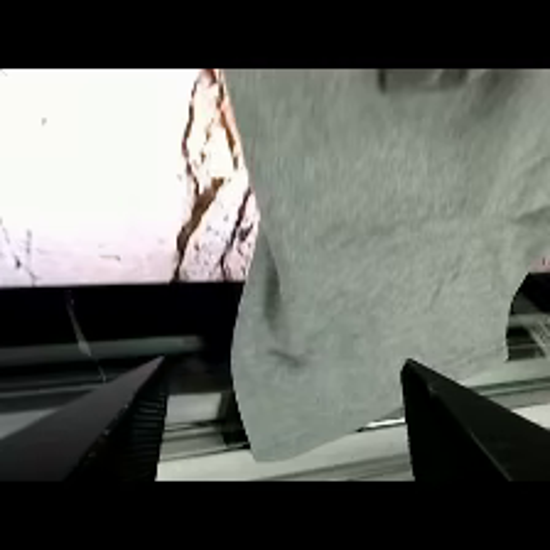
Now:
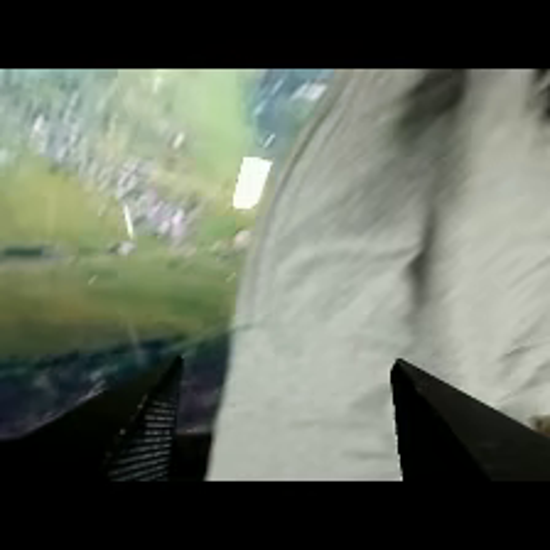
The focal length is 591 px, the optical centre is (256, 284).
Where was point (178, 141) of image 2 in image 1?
out of view
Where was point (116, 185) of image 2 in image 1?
out of view
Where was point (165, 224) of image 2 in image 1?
out of view
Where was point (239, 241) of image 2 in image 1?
out of view
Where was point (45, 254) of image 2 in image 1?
out of view
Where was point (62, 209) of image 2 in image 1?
out of view
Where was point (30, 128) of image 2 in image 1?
out of view
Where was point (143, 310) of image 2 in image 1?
out of view
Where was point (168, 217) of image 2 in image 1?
out of view
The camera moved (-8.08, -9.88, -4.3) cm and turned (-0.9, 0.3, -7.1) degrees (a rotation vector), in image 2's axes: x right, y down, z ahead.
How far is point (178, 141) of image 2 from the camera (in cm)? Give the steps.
In image 1: out of view, so can't triangulate
Estimated depth ≈ 21.1 cm
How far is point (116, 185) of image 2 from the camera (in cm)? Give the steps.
In image 1: out of view, so can't triangulate
Estimated depth ≈ 21.4 cm
